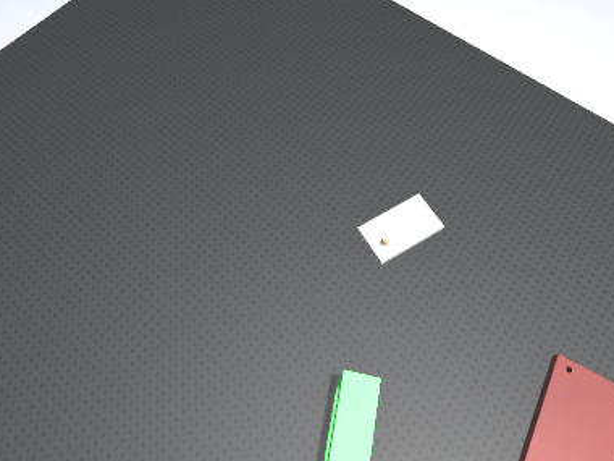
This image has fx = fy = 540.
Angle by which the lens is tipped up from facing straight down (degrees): 23°
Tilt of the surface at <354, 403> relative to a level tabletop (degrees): 0°
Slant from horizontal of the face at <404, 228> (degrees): 0°
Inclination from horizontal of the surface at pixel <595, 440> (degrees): 0°
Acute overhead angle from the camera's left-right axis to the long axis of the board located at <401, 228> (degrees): 31°
